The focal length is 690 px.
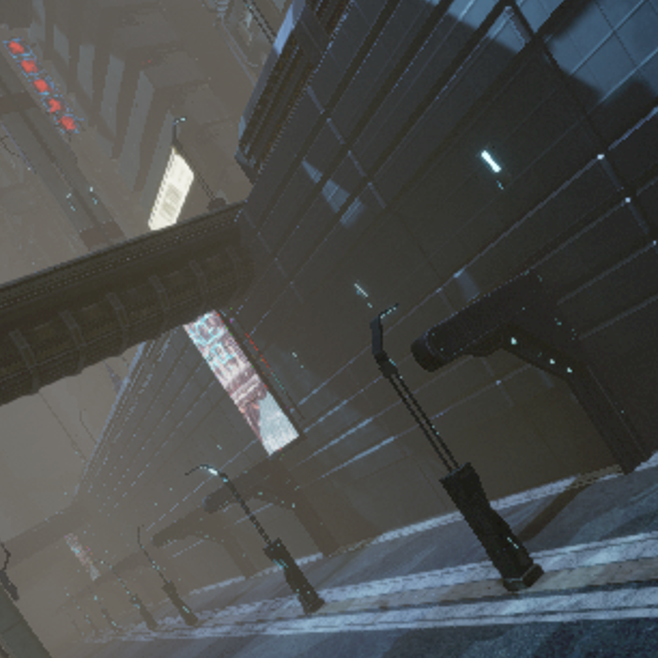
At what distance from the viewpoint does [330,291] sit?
21.8 m

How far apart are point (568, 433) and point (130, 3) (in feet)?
151

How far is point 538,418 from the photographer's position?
16757 mm

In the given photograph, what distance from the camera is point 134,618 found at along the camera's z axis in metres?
65.7

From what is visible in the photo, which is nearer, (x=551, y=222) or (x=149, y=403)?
(x=551, y=222)

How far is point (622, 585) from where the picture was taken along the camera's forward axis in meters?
9.40

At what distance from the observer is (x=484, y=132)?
14.6m

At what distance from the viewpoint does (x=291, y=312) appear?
2380cm

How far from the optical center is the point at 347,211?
19148 millimetres

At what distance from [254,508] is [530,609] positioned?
84.9 feet

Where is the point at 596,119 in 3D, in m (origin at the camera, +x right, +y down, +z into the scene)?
(4.98, -3.85, 12.40)

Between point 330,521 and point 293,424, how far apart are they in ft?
18.7

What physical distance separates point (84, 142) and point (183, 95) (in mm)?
30321

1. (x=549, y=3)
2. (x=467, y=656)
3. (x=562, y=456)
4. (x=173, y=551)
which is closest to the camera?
(x=467, y=656)

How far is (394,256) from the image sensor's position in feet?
61.2

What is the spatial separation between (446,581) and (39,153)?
39061mm

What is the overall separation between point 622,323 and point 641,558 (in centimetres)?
525

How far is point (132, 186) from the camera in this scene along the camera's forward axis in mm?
58731

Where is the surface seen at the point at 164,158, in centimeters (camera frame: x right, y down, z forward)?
(-1076, -1157, 5245)

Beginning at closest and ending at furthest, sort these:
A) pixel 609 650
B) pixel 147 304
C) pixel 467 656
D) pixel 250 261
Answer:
pixel 609 650 → pixel 467 656 → pixel 147 304 → pixel 250 261

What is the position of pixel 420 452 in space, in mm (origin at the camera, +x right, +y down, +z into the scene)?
(3022, 4019, 21710)

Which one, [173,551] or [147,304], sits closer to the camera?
[147,304]

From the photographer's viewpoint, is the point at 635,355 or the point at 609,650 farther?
the point at 635,355
